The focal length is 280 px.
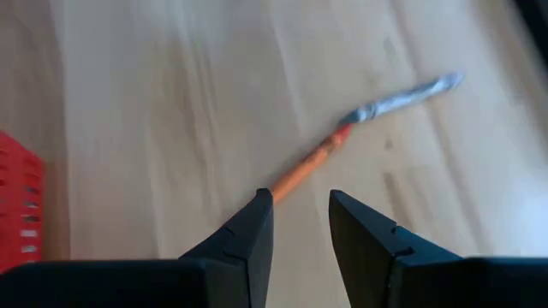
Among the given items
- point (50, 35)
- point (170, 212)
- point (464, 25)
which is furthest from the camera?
point (464, 25)

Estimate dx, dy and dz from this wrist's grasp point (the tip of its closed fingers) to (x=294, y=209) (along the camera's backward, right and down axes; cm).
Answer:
(-5.1, -0.2, 1.3)

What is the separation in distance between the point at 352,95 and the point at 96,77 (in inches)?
6.39

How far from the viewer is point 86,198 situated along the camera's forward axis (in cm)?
15.2

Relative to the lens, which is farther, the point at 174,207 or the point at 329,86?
the point at 329,86

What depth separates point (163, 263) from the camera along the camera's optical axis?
3.4cm

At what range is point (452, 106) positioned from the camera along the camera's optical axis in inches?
7.36

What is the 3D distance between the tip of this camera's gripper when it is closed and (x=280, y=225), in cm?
5.4

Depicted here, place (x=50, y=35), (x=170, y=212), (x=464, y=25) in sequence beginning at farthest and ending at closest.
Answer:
(x=464, y=25)
(x=50, y=35)
(x=170, y=212)

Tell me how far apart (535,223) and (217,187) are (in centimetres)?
19.7

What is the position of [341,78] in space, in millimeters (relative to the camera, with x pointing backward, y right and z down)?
(-185, 41, -51)

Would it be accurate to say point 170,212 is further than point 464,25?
No

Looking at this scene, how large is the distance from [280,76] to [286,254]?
11.0 cm

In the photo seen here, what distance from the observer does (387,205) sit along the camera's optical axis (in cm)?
16.5

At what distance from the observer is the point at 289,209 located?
16.0cm

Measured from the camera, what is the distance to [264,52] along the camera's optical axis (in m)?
0.185

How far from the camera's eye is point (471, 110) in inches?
7.37

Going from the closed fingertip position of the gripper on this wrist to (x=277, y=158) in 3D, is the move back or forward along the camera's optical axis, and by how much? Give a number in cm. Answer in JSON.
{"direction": "forward", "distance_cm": 5.8}

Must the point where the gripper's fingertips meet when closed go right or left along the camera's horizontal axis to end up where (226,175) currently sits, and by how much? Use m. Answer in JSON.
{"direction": "left", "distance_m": 0.042}

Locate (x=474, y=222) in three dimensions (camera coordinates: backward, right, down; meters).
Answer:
(-0.167, 0.119, 0.042)

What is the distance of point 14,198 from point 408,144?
0.212 meters

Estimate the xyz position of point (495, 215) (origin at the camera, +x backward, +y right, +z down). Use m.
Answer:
(-0.170, 0.134, 0.038)

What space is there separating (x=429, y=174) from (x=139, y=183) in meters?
0.174

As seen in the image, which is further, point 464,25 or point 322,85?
point 464,25

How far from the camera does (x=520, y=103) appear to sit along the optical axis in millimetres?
192

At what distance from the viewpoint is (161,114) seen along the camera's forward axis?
0.168 meters

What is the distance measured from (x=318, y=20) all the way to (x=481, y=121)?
5.19 inches
